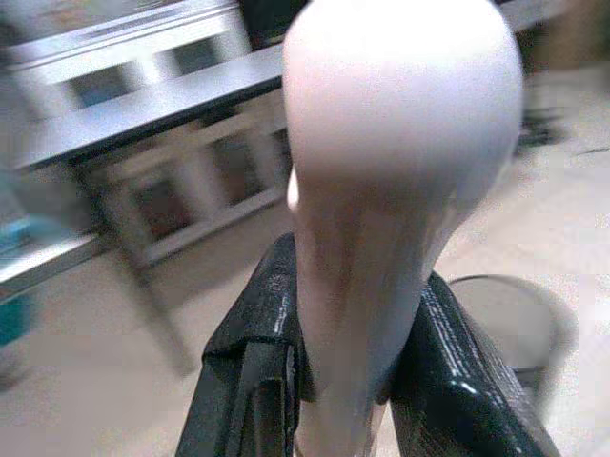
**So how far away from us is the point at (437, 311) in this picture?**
Its depth is about 0.063 m.

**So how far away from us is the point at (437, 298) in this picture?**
Its depth is about 0.065 m.

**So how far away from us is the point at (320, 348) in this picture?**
Its depth is about 0.061 m.

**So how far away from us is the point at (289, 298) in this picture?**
Its depth is about 0.063 m.

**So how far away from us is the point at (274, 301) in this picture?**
Its depth is about 0.062 m.

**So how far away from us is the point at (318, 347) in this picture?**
Its depth is about 0.061 m.

